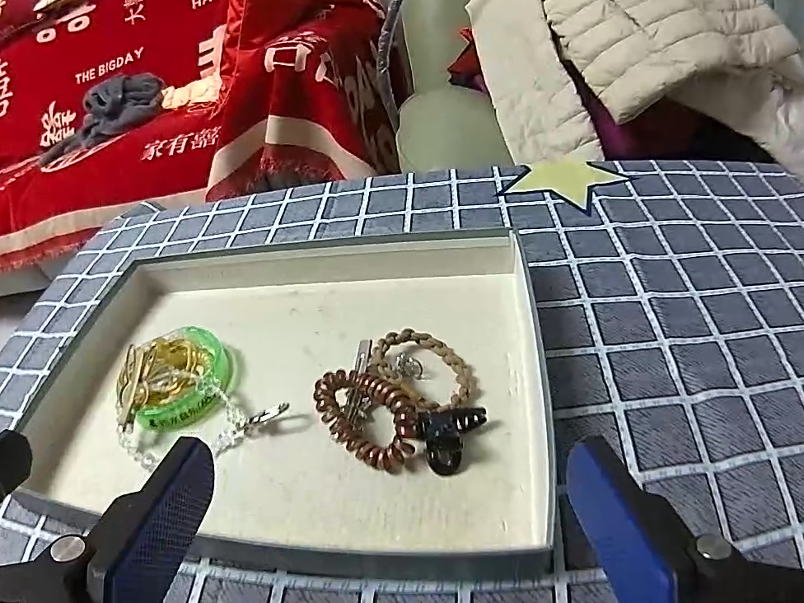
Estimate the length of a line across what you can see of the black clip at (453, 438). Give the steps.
Actual span ≈ 2.9 cm
Edges: (452, 409), (456, 471)
Span in the image = √((456 - 452)² + (471 - 409)²) = 62 px
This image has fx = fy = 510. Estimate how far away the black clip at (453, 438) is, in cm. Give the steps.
Depth = focal length × actual span / span in the image = 510 × 2.9 / 62 = 23.9 cm
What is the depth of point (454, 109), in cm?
74.4
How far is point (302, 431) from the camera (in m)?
0.254
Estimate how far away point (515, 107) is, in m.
0.654
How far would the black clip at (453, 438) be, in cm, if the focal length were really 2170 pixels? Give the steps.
Depth = focal length × actual span / span in the image = 2170 × 2.9 / 62 = 101.5 cm
